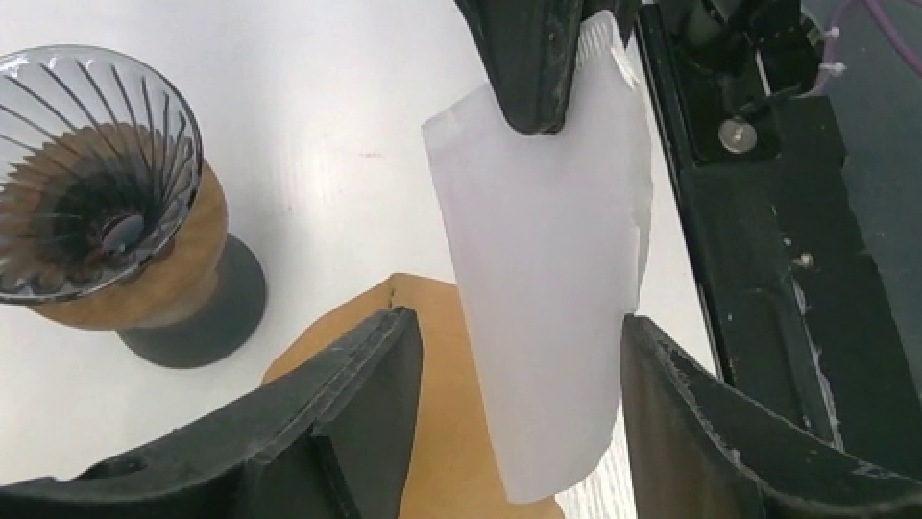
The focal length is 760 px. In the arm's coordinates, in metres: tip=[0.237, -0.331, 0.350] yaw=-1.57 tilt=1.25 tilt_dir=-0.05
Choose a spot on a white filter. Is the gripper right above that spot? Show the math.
White filter: at (546, 214)
Going straight down, the gripper lands at: (498, 365)
Offset right in the picture ~ 0.007 m
Offset up in the picture ~ 0.026 m
Picture right, in the arm's axes = (cos(yaw), sin(yaw)) = (cos(-1.57), sin(-1.57)) = (0.001, -1.000)
Picture up, in the arm's axes = (-sin(yaw), cos(yaw)) = (1.000, 0.001)
Move = offset right * picture right + offset up * picture up = 0.007 * (0.001, -1.000) + 0.026 * (1.000, 0.001) = (0.026, -0.007) m
Goal = tip + move = (0.237, -0.331) + (0.026, -0.007) = (0.263, -0.338) m
Length of the move = sqrt(0.026**2 + (-0.007)**2) = 0.027 m
Lined up (within 0.02 m)? 0.027 >= 0.02, so no
